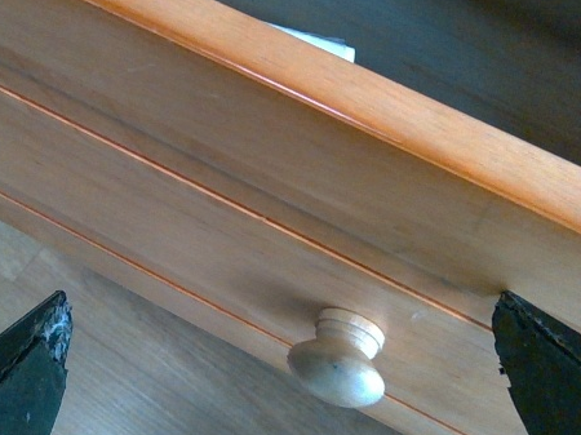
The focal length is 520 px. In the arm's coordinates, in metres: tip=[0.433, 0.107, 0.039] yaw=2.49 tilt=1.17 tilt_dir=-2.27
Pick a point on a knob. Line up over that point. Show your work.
Knob: pixel (337, 358)
Spot straight below the gripper: below the image
Offset right in the image ≈ 0.019 m
Offset up in the image ≈ -0.003 m
Image right, in the arm's axes = (cos(yaw), sin(yaw)) = (cos(2.49), sin(2.49)) = (-0.795, 0.606)
Image up, in the arm's axes = (-sin(yaw), cos(yaw)) = (-0.606, -0.795)
Move = offset right × image right + offset up × image up = 0.019 × (-0.795, 0.606) + (-0.003) × (-0.606, -0.795) = (-0.013, 0.014) m
Goal = tip + move = (0.433, 0.107) + (-0.013, 0.014) = (0.420, 0.121) m
Length of the move = √((-0.013)² + 0.014²) = 0.019 m
Lined up already (within 0.02 m)? 0.019 < 0.02, so yes
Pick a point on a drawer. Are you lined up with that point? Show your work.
Drawer: pixel (207, 169)
Spot straight below the gripper: below the image
Offset right in the image ≈ -0.014 m
Offset up in the image ≈ 0.026 m
Image right, in the arm's axes = (cos(yaw), sin(yaw)) = (cos(2.49), sin(2.49)) = (-0.795, 0.606)
Image up, in the arm's axes = (-sin(yaw), cos(yaw)) = (-0.606, -0.795)
Move = offset right × image right + offset up × image up = -0.014 × (-0.795, 0.606) + 0.026 × (-0.606, -0.795) = (-0.005, -0.029) m
Goal = tip + move = (0.433, 0.107) + (-0.005, -0.029) = (0.428, 0.078) m
Length of the move = √((-0.005)² + (-0.029)²) = 0.029 m
Lined up (within 0.02 m)? 0.029 ≥ 0.02, so no
